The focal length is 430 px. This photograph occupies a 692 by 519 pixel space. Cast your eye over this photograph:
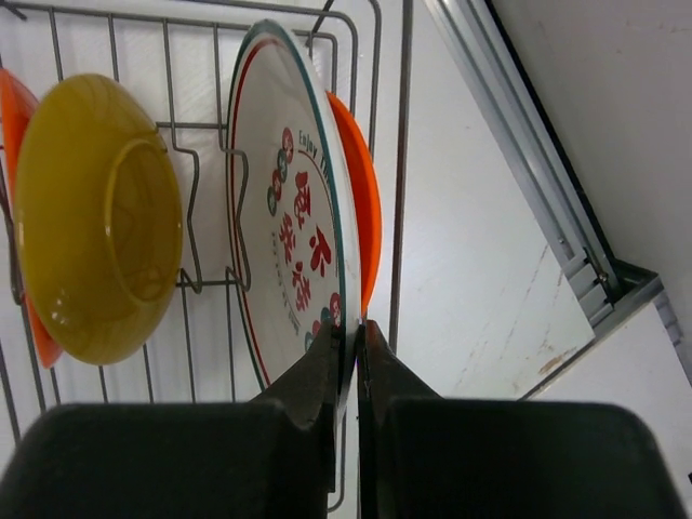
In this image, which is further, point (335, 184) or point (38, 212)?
point (38, 212)

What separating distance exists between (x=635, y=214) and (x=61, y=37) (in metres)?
0.48

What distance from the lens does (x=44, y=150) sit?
6.61 inches

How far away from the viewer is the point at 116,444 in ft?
0.11

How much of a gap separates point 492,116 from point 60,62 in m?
0.32

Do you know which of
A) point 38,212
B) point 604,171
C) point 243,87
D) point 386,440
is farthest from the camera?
point 604,171

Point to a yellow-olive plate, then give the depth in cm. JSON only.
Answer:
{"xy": [97, 215], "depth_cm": 18.6}

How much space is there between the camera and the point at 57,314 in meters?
0.18

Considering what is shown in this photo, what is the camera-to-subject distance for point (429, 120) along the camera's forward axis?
0.34 meters

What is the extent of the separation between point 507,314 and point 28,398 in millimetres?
403

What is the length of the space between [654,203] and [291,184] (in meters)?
0.34

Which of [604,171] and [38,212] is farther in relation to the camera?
[604,171]

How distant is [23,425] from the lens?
0.32 meters

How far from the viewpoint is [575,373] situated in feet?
1.44

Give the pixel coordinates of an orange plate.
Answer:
[9, 108]

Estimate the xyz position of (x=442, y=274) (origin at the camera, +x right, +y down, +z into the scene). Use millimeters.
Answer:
(81, 10, 376)

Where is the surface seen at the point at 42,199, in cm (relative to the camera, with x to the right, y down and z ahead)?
(-12.1, -2.5, 16.5)

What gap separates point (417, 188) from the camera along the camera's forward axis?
0.35 metres

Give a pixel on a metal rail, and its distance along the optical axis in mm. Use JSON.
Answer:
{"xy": [530, 173], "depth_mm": 397}

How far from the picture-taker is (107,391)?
0.33m
